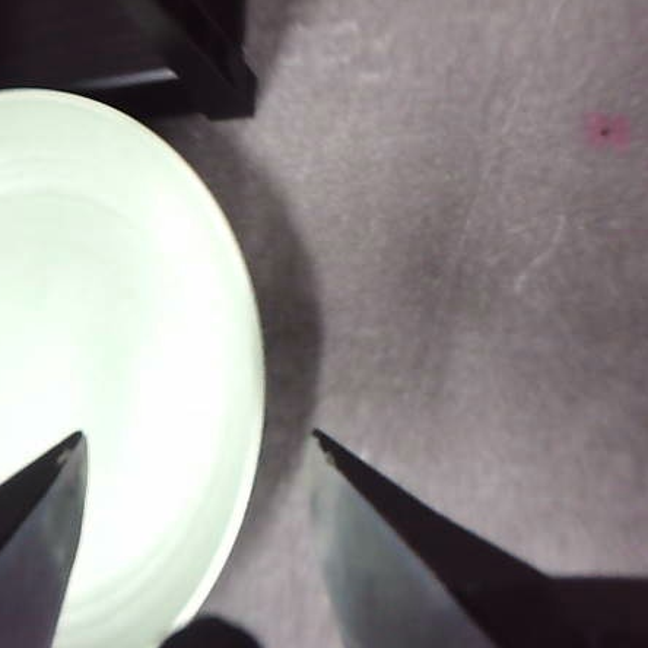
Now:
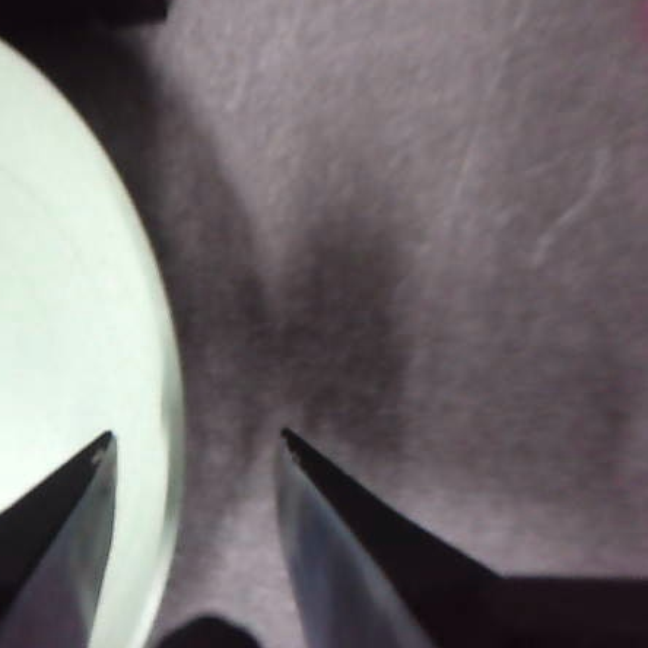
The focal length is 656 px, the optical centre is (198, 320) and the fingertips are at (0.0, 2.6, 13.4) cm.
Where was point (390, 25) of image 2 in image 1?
[415, 127]
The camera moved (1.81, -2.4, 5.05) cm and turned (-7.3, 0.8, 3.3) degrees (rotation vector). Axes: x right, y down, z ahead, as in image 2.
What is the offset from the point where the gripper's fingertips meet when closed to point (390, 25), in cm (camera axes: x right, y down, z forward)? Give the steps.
In image 1: (415, 127)
Lens distortion: small
With the camera's turn undone = (415, 127) rotated by (7.3, -0.8, -3.3) degrees = (401, 21)
Disparity in x = 401 - 390 = 11 px
Pixels from centre = 401 - 198 = 203 px
Depth = (focal length * move right - pixels from centre * move ahead) / disparity = (656 * 1.81 - 203 * 5.05) / 11 = (1187.36 - 1025.15) / 11 = 162.21 / 11 = 14.7 cm
Right of the camera = (x - centre x) * depth / focal length = (390 - 198) * 14.7 / 656 = 4.3 cm
Down from the camera = (y - centre y) * depth / focal length = (25 - 320) * 14.7 / 656 = -6.6 cm
Offset = (right, down, depth) - fingertips = (4.3, -6.6, 14.7) - (0.0, 2.6, 13.4) = (4.3, -9.2, 1.3) cm
Between the fingers? no
